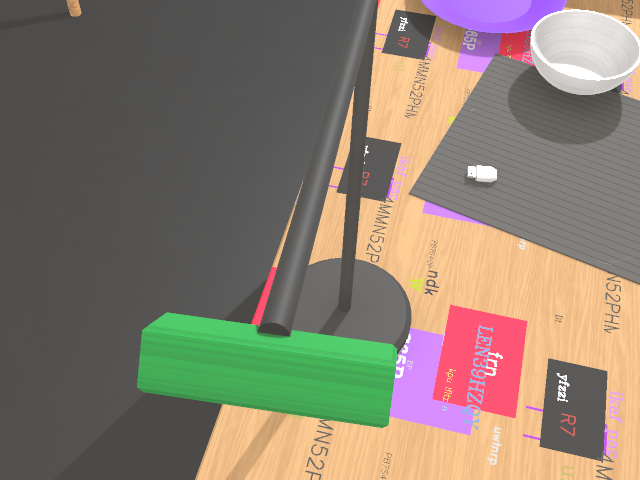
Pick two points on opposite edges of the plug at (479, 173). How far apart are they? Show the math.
True span ≈ 3.0 cm
Edge pixels: (467, 173), (496, 173)
Apparent span = 496 - 467 = 29 px
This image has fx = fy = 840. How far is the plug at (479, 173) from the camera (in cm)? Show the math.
Depth = focal length × true span / apparent span = 840 × 3.0 / 29 = 86.9 cm
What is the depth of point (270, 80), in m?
1.980
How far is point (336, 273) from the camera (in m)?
0.794
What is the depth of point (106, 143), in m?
1.848
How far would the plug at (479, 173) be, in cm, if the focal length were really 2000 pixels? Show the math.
Depth = focal length × true span / apparent span = 2000 × 3.0 / 29 = 206.9 cm
